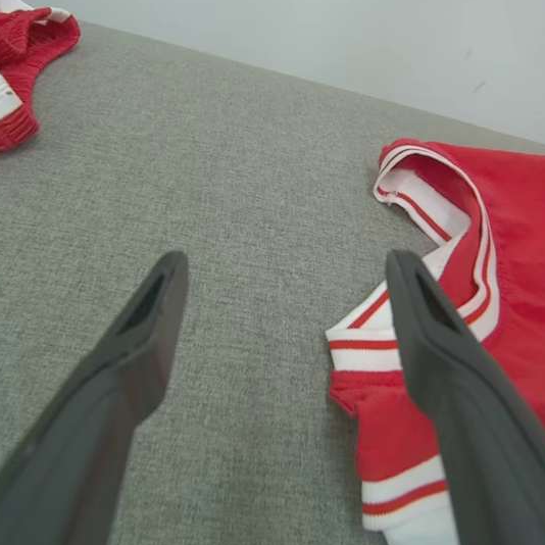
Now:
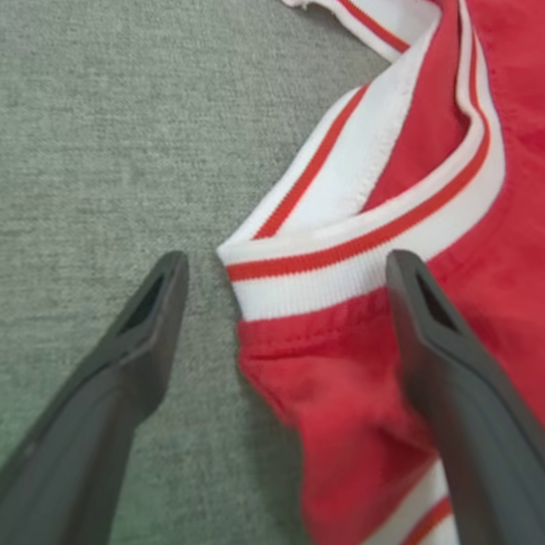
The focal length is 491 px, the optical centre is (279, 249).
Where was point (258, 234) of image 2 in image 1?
[350, 326]
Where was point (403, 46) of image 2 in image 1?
[448, 237]
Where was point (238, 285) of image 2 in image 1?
[334, 351]
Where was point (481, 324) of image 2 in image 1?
hidden
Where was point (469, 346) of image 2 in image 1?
on the gripper
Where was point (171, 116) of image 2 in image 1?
[307, 258]
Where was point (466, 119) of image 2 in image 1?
[476, 287]
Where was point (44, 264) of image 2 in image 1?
[238, 321]
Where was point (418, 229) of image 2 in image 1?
hidden
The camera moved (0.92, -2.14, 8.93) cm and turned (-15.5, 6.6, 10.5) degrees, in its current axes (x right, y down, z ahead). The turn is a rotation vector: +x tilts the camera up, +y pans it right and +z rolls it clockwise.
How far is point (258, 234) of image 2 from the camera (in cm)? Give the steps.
Match in image 1: (350, 326)
Lens distortion: small
With the camera's turn undone = (350, 326) rotated by (15.5, -6.6, -10.5) degrees = (293, 184)
Shift in y = 184 − 234 = -50 px
Pixels from centre = 184 − 249 = -65 px
Depth = (focal length × move down − pixels from centre × move ahead) ÷ shift = (491 × (-2.14) − (-65) × 8.93) ÷ (-50) = (-1050.74 − (-580.45)) ÷ (-50) = -470.29 ÷ (-50) = 9.4 cm
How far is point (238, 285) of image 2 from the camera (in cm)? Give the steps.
Match in image 1: (334, 351)
Lens distortion: small
With the camera's turn undone = (334, 351) rotated by (15.5, -6.6, -10.5) degrees = (282, 211)
Shift in y = 211 − 285 = -74 px
Pixels from centre = 211 − 249 = -38 px
Depth = (focal length × move down − pixels from centre × move ahead) ÷ shift = (491 × (-2.14) − (-38) × 8.93) ÷ (-74) = (-1050.74 − (-339.34)) ÷ (-74) = -711.4 ÷ (-74) = 9.6 cm
